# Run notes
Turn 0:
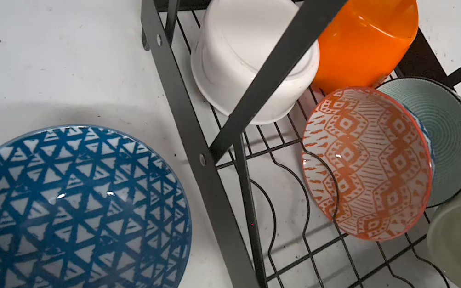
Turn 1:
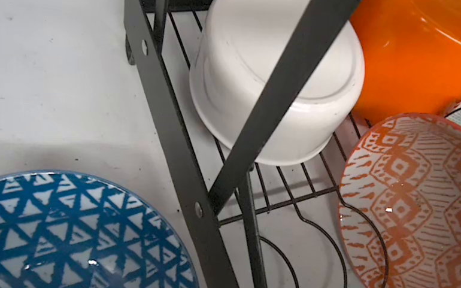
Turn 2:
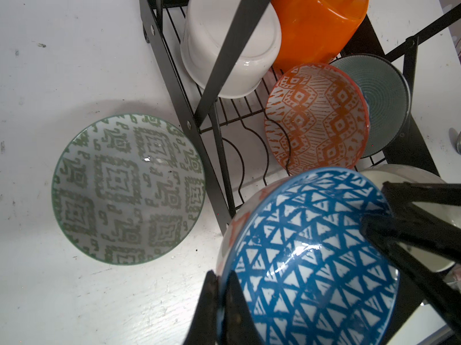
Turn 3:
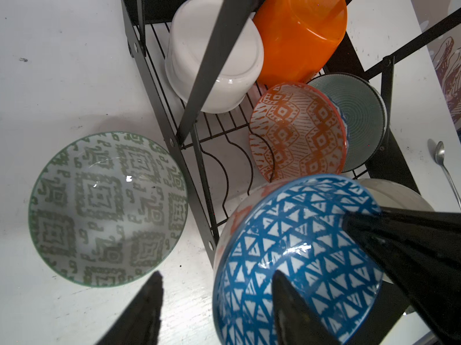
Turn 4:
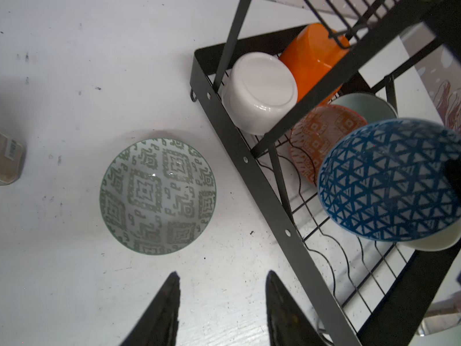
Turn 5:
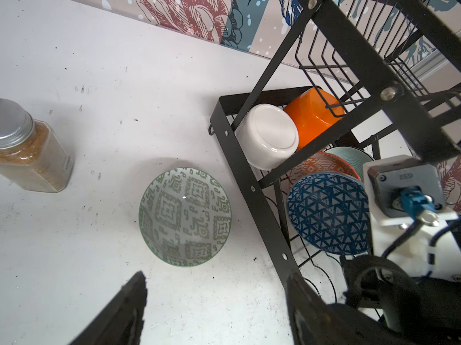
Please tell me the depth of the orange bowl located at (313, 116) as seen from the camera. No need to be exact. Estimated at 36 cm.
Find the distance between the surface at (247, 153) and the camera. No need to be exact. It's 34 cm away.
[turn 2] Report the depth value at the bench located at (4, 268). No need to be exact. Estimated at 16 cm.
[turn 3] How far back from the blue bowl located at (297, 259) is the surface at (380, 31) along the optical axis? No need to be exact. Approximately 28 cm.
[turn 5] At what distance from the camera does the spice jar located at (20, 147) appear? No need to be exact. 16 cm from the camera.
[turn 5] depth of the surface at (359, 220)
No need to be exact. The surface at (359, 220) sits about 27 cm away.
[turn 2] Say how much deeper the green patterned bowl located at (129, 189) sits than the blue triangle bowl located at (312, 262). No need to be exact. The green patterned bowl located at (129, 189) is farther by 5 cm.
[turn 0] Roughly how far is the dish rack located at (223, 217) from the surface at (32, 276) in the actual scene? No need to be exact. Best guess: 12 cm.
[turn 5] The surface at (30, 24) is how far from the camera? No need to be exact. 31 cm from the camera.
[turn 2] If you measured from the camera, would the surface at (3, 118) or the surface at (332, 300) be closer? The surface at (332, 300), it seems.
